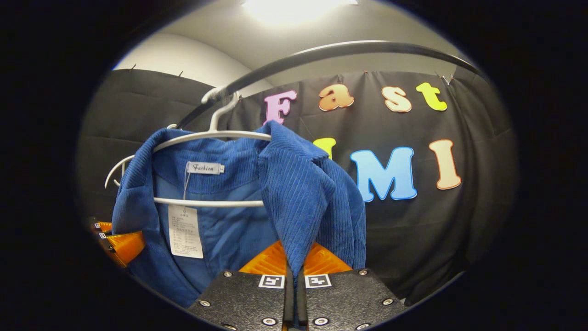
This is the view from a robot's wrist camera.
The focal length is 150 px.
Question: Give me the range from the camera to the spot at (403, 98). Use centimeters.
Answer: 61.6 centimeters, roughly.

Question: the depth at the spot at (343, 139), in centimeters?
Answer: Looks like 74.9 centimeters.

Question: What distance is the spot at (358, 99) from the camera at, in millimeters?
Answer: Around 741 millimeters.

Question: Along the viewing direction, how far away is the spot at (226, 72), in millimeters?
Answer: Looks like 1507 millimeters.

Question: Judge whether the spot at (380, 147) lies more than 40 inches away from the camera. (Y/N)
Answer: N

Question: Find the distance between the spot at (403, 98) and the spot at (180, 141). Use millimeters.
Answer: That's roughly 1047 millimeters.

